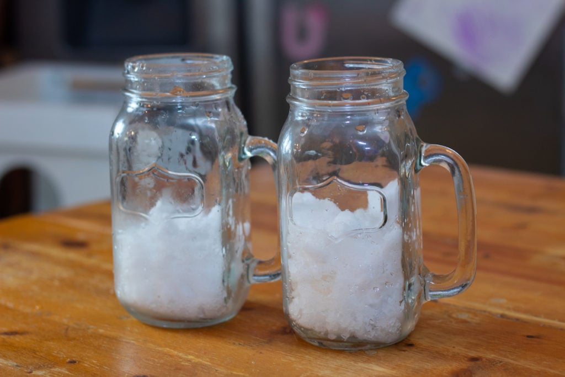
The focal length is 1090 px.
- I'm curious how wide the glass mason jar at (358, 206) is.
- The glass mason jar at (358, 206): about 93 mm.
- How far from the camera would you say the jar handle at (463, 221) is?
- That's 545 mm.
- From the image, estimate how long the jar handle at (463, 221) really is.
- 72 mm, roughly.
